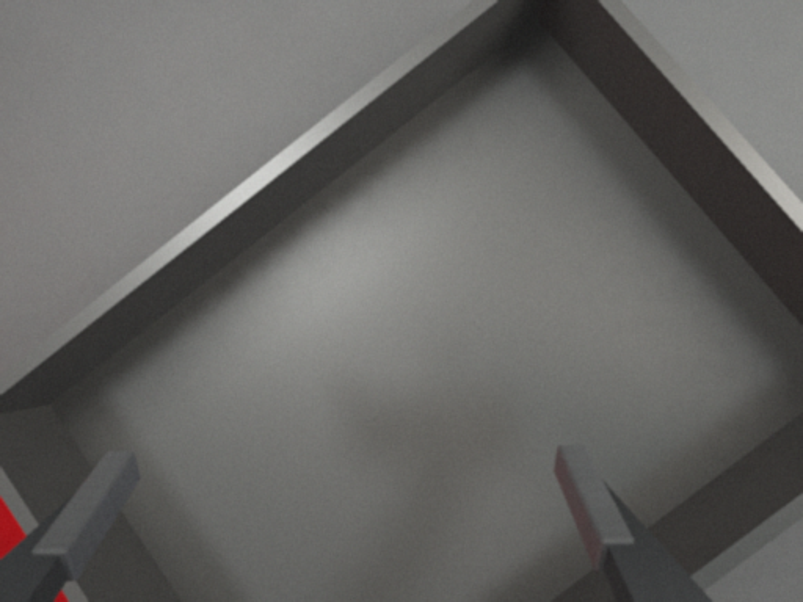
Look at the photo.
Operator: How far left/right must the TCP travel to sit in line with the tray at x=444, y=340?
Robot: right 3.2 cm
Operator: Would moving the gripper 6.5 cm in its pointing direction leave it still before the point at x=651, y=215? Reply YES or NO.
Robot: YES
Operator: lateral delta fingertips to the point at x=617, y=347
Robot: right 10.2 cm
